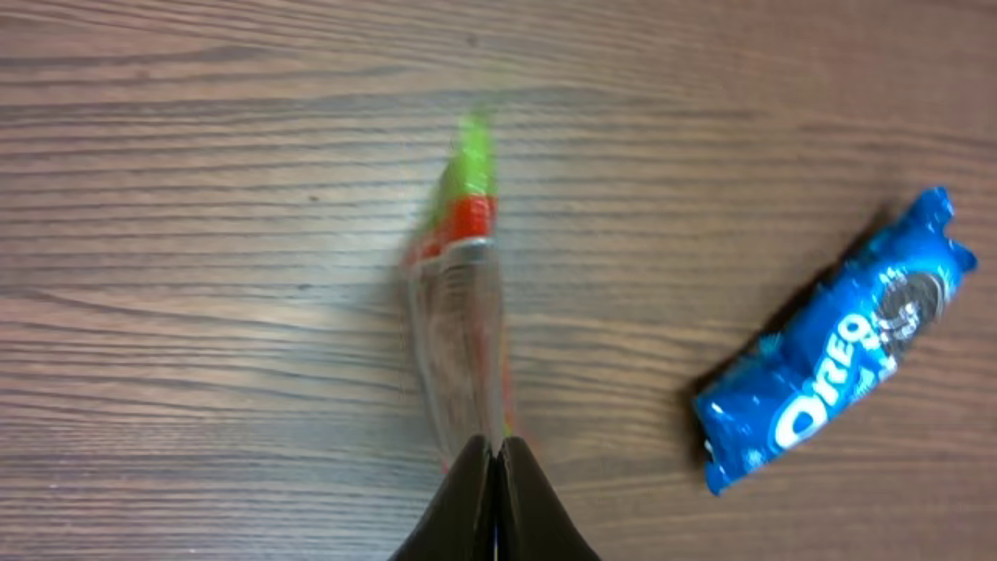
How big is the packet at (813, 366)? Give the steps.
Real span ≈ 17.3 cm
Edge pixels: (705, 465), (952, 242)
Span in pixels = sqrt((952 - 705)^2 + (465 - 242)^2) = 333 px
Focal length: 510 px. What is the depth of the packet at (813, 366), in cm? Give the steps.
Distance from the camera = focal length * real span / span in pixels = 510 * 17.3 / 333 = 26.5 cm
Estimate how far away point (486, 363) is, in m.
0.250
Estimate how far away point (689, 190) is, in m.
0.272
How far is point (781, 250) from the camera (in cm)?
28.0
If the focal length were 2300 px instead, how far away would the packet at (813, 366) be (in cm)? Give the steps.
Distance from the camera = focal length * real span / span in pixels = 2300 * 17.3 / 333 = 119.5 cm
